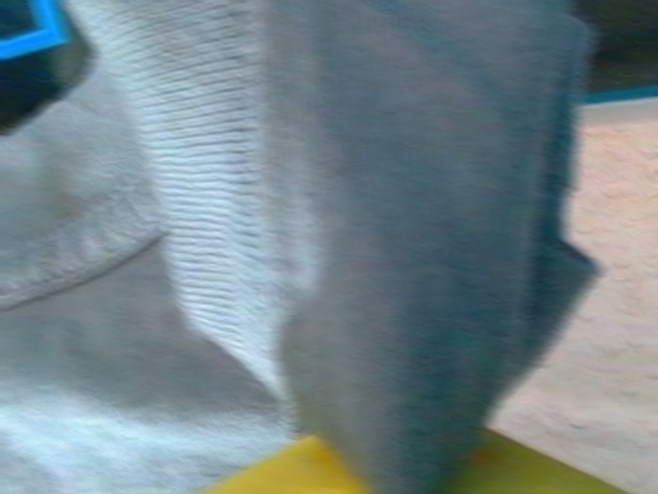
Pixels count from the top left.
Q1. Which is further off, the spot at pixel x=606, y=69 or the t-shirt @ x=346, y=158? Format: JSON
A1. {"answer": "spot at pixel x=606, y=69"}

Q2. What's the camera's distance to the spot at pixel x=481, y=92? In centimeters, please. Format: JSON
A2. {"answer_cm": 7.0}

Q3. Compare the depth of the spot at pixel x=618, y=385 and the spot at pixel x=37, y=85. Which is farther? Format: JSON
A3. {"answer": "spot at pixel x=37, y=85"}

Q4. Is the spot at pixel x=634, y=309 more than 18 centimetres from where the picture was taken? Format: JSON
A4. {"answer": true}

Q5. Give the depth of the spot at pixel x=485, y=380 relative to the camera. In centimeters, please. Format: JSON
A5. {"answer_cm": 7.1}

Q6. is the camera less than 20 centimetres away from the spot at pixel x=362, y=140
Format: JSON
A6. {"answer": true}

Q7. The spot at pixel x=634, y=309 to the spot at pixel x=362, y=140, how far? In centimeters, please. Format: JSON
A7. {"answer_cm": 32.9}

